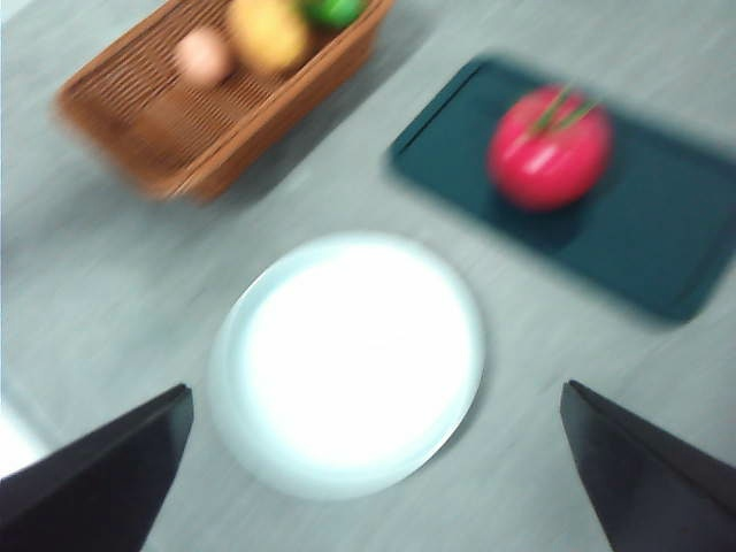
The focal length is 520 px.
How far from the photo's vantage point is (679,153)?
1.334ft

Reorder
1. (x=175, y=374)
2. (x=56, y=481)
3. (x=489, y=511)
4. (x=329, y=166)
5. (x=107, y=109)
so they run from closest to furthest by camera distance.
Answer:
1. (x=56, y=481)
2. (x=489, y=511)
3. (x=175, y=374)
4. (x=329, y=166)
5. (x=107, y=109)

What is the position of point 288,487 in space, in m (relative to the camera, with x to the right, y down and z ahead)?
(-0.060, 0.143, 0.349)

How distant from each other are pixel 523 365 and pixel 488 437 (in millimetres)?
56

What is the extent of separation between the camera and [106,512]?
0.295 feet

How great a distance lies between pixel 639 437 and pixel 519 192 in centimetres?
30.9

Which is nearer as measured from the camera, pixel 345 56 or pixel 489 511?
pixel 489 511

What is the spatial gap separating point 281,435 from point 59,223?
30.5 centimetres

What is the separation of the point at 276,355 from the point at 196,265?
0.116 m

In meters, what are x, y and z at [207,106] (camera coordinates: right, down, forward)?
(-0.165, -0.164, 0.506)

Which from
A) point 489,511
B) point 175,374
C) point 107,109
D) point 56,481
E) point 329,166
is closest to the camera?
point 56,481

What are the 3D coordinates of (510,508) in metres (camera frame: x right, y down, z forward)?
(0.082, 0.145, 0.322)

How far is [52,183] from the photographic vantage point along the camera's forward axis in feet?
1.665

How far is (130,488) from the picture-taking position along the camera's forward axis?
0.097 metres

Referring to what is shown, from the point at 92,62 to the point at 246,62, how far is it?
0.457 feet

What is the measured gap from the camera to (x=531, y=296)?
380mm

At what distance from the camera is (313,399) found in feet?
1.210

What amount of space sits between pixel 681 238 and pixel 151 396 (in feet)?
1.338

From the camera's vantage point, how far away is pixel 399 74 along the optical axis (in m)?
0.498

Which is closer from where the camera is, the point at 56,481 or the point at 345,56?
the point at 56,481

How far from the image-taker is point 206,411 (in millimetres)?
382

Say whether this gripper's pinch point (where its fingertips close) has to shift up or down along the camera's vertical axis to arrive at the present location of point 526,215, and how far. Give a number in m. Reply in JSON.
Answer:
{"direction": "up", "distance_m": 0.076}

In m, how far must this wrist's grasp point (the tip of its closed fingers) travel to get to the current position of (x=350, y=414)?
0.248

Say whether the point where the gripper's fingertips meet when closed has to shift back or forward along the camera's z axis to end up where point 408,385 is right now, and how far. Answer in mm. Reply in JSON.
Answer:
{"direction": "forward", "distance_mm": 239}

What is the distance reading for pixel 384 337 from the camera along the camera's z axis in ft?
1.248

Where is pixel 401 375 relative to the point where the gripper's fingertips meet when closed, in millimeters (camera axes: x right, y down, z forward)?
(17, 42, 243)

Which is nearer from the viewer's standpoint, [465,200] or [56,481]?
[56,481]
